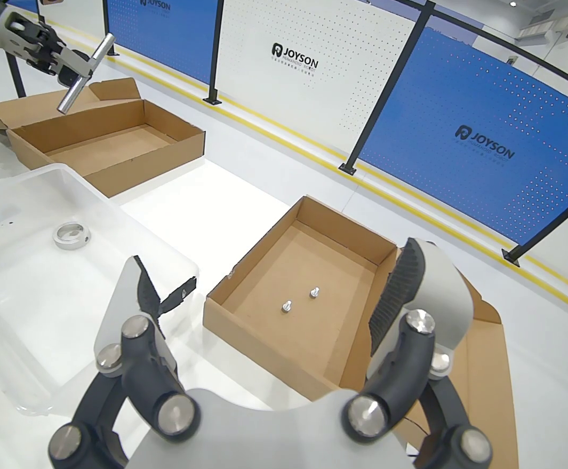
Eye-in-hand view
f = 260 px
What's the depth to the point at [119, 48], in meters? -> 2.316 meters.
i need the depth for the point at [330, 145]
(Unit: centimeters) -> 203.1 centimeters.
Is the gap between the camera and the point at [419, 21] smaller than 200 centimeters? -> Yes.
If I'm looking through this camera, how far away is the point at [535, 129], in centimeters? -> 142.5 centimeters.
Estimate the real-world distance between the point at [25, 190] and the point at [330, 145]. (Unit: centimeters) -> 193.3 centimeters.
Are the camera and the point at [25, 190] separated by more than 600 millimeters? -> No.
